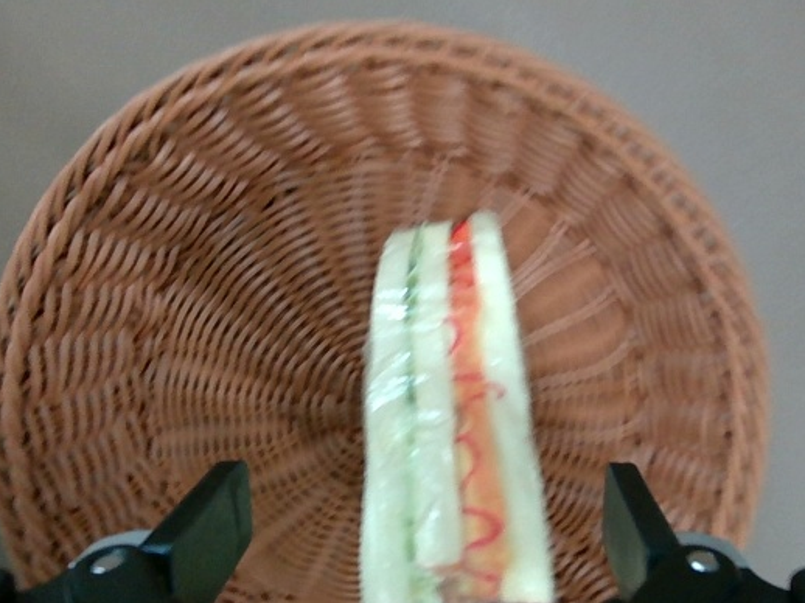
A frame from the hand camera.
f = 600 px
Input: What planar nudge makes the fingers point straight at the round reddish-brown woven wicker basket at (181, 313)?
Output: left by 4.5 in; up by 0.8 in
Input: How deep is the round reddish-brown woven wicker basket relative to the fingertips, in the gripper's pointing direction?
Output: 4.0 in
